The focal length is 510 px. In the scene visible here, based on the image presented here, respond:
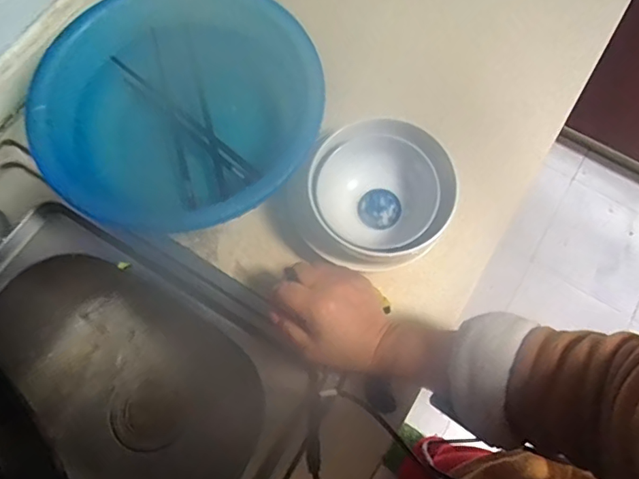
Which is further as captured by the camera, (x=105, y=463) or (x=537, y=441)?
(x=105, y=463)

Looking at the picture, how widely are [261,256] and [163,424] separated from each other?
32.8 cm

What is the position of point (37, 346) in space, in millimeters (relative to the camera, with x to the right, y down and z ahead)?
(-377, 144, 703)

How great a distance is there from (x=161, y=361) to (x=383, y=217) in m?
0.421

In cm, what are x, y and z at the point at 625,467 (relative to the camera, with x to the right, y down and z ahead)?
(18.8, 14.0, 30.1)

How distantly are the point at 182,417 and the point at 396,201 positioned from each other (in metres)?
0.454

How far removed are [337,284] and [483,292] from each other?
40.54 inches

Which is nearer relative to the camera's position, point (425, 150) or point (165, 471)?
point (425, 150)

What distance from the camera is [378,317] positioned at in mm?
479

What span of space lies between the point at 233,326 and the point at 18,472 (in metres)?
0.238

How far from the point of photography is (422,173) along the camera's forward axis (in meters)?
0.516

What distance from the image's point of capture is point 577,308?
52.82 inches

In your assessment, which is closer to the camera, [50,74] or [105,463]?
[50,74]

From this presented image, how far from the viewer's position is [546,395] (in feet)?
1.186

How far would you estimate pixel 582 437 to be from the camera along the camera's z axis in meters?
0.354

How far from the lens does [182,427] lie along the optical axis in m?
0.738

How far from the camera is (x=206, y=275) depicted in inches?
22.44

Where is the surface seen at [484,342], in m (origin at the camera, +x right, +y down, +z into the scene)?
(0.128, 0.080, 0.387)

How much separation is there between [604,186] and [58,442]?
4.717 feet

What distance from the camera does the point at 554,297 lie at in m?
1.356

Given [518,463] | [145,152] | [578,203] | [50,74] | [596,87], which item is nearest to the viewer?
[518,463]

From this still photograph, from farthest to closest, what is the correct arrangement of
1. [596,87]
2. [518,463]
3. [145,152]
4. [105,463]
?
[596,87] > [105,463] > [145,152] > [518,463]

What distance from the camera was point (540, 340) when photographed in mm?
389
